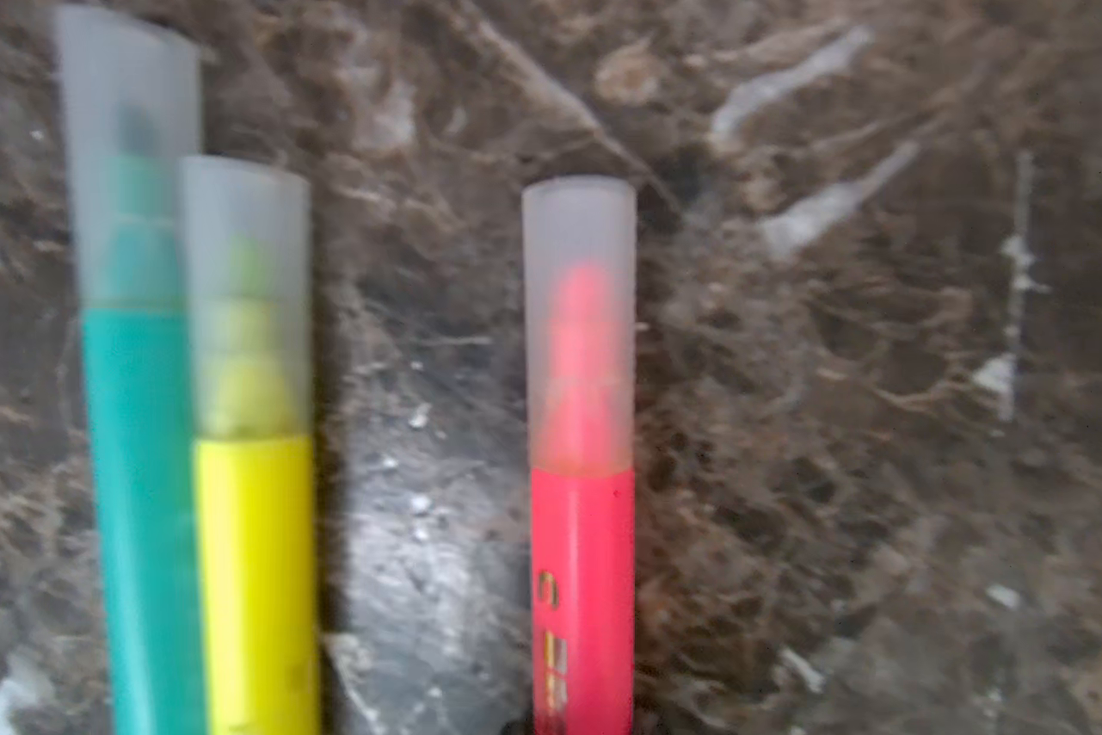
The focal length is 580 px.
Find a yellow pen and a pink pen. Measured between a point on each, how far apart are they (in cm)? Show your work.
Yellow pen: pixel (245, 200), depth ≈ 7.8 cm
Pink pen: pixel (572, 573), depth ≈ 7.8 cm
Offset across the image ≈ 6.5 cm
Depth offset = 7.8 - 7.8 = 0.0 cm
Total distance = √(offset across the image² + depth offset²) = √(6.5² + 0.0²) = 6.5 cm
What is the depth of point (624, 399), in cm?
7.7
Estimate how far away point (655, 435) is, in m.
0.089
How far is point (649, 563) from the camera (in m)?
0.093
